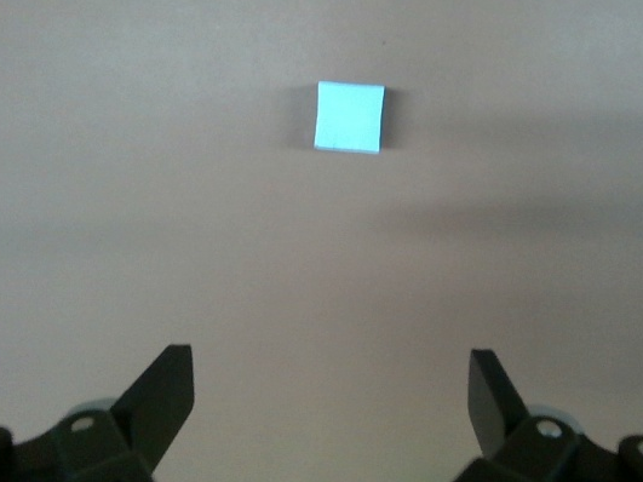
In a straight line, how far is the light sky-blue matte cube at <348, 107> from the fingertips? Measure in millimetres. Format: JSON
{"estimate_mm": 297}
